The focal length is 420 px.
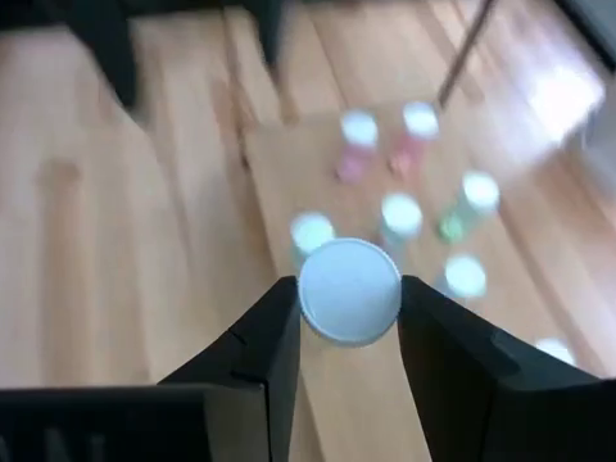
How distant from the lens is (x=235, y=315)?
1.124 feet

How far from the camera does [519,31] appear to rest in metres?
0.531

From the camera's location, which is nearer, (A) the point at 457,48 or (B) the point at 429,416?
(B) the point at 429,416

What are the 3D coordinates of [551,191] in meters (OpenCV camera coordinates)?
(0.250, -0.040, 0.420)

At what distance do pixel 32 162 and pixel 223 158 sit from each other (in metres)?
0.178

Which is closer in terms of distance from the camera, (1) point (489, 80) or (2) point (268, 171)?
(2) point (268, 171)

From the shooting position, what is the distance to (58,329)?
329mm

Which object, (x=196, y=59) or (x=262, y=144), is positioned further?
(x=196, y=59)

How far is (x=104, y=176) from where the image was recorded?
0.393 metres

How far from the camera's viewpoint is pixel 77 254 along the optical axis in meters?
0.357

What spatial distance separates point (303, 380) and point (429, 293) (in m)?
0.233

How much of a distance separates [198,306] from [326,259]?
0.865 ft

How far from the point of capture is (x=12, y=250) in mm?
355

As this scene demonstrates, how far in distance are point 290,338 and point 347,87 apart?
427mm

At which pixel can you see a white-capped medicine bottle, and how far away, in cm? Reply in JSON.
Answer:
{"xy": [348, 291], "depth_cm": 10.1}

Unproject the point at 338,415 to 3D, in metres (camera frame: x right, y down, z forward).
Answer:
(0.020, 0.121, 0.274)

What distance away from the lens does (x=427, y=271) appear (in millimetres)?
323

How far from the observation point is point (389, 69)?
1.579ft
